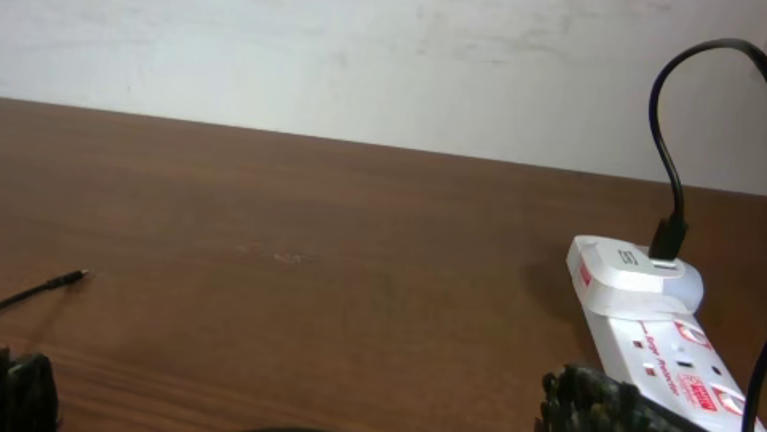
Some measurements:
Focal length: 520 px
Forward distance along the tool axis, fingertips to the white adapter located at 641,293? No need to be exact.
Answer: I'd say 20 centimeters.
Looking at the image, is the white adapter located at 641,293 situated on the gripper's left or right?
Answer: Right.
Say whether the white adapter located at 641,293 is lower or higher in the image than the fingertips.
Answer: In the image, the white adapter located at 641,293 appears higher than the fingertips.
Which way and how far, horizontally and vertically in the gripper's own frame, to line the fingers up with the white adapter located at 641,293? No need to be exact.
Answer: Go 21 centimeters to the right and 12 centimeters down.
